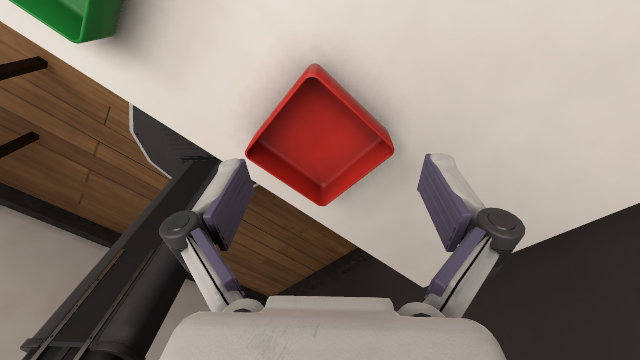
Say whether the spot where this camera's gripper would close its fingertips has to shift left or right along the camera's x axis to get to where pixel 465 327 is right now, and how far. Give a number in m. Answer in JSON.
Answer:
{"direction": "right", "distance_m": 0.023}

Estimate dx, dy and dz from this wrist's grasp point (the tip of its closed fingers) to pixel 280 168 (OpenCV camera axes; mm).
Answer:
(-60, -11, 182)

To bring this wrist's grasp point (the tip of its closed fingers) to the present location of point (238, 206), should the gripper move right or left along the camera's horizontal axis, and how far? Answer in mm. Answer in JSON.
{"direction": "left", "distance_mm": 49}

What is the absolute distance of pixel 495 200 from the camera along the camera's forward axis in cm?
36.7

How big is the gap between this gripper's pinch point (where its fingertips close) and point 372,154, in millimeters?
182

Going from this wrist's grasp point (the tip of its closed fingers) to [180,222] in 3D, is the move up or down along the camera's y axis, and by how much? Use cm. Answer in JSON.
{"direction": "down", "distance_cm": 2.1}

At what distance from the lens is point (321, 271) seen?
1.903m

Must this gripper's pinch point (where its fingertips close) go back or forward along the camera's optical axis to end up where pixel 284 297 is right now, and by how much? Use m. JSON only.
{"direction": "back", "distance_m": 0.075}

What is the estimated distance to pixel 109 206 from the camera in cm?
159.5

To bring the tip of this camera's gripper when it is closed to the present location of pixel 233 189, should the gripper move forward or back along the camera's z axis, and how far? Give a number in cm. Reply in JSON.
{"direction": "back", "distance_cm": 1.9}

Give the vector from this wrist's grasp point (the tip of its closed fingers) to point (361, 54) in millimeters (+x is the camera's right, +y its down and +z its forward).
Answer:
(36, -129, 116)

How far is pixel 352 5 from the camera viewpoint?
0.226 meters

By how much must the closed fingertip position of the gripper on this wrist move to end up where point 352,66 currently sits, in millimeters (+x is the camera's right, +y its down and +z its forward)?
(28, -120, 124)

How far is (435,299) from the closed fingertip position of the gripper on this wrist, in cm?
8.0

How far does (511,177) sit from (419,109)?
181 mm

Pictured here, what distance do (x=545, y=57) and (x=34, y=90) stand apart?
1.816 metres

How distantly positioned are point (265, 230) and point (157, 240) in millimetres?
1024

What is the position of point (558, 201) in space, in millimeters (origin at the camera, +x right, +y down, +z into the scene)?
(362, 33, 362)

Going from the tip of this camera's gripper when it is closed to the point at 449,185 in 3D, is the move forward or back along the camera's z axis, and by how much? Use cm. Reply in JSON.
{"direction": "back", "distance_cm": 3.3}

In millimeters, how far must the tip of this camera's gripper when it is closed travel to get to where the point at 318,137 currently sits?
184
